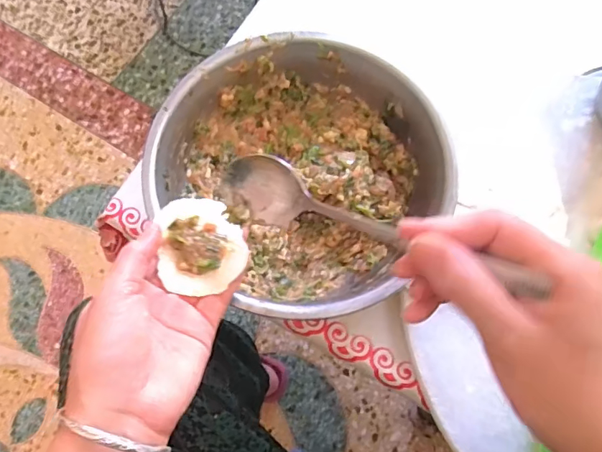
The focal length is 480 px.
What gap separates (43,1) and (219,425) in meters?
1.28

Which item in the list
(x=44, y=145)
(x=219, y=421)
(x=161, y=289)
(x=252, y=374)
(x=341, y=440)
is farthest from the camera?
(x=44, y=145)

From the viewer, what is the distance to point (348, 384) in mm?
973

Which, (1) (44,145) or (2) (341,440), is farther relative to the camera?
(1) (44,145)

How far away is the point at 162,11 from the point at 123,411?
1235 mm

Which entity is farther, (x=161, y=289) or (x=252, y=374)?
(x=252, y=374)

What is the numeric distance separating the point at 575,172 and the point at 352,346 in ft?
0.84

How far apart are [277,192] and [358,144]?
156 mm

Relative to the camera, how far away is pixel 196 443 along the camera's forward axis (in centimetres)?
47.6

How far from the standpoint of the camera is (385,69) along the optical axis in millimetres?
415

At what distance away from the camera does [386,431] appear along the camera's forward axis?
0.94 m

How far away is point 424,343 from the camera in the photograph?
396mm

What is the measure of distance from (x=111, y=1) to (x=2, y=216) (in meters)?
0.65

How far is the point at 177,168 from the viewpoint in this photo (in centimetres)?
41.6

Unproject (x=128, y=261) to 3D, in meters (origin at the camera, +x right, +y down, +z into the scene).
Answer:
(-0.103, 0.021, 0.285)

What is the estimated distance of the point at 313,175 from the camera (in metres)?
0.42

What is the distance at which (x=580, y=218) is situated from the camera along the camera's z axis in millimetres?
430

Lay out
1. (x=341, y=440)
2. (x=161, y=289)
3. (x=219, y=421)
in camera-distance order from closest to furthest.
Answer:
(x=161, y=289) → (x=219, y=421) → (x=341, y=440)

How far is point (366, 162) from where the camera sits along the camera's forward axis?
42.4 centimetres

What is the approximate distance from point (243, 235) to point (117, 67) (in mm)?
1057

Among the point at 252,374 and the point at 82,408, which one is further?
the point at 252,374

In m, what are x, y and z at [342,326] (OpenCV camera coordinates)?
(0.035, 0.085, 0.413)

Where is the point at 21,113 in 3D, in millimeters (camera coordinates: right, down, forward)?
(-691, -277, 1168)
